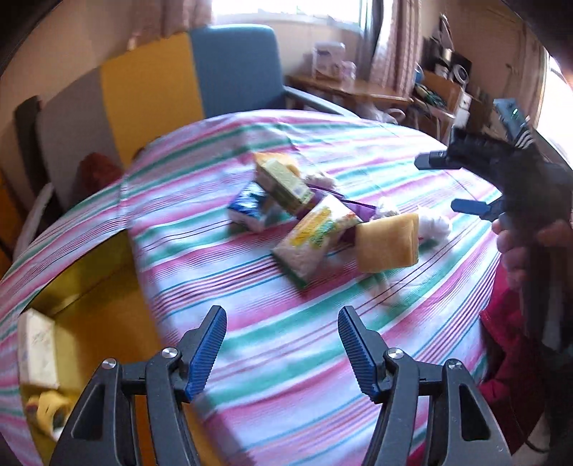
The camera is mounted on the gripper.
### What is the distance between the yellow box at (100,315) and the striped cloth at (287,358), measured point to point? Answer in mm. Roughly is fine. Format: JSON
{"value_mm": 230}

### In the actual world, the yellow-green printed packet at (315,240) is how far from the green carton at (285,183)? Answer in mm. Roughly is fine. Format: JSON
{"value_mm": 84}

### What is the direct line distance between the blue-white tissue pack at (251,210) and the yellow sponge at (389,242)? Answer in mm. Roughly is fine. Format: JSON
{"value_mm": 163}

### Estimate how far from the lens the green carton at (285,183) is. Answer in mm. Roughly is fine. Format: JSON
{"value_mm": 257}

